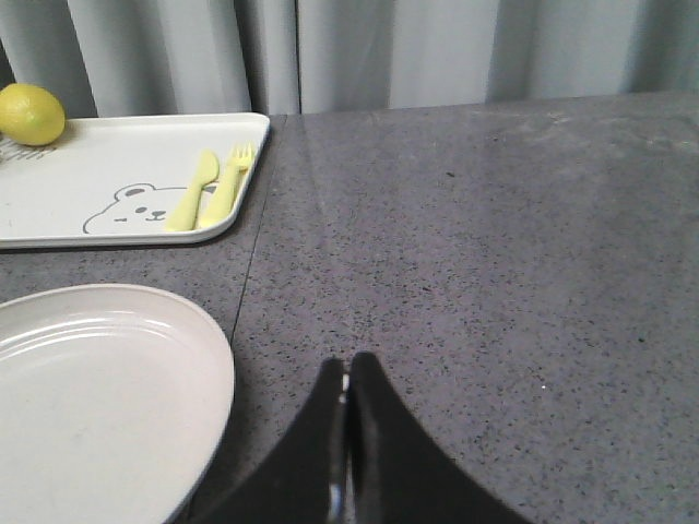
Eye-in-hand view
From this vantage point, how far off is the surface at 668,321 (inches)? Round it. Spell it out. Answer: Thirteen inches.
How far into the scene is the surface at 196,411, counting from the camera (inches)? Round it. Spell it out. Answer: Eleven inches.
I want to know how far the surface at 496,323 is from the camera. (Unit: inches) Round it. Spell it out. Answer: Thirteen inches.
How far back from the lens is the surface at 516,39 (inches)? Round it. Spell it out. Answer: Twenty-six inches.
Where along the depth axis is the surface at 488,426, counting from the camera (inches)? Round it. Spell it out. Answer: Ten inches.
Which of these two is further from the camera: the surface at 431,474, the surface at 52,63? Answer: The surface at 52,63.
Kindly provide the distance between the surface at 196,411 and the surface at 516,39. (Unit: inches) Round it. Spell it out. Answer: Twenty-three inches.
